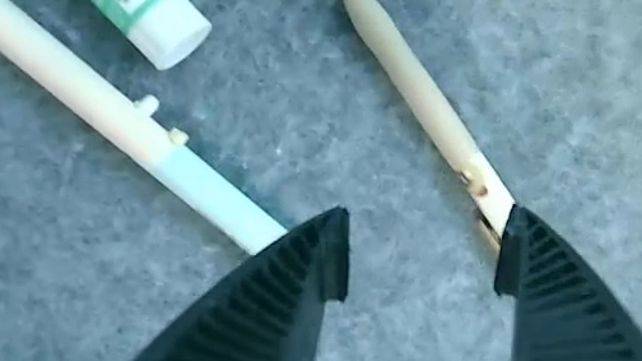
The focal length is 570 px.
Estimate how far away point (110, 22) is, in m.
0.168
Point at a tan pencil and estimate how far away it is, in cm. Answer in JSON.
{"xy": [417, 93], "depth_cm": 17.7}
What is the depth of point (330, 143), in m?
0.178
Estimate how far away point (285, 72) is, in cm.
17.6
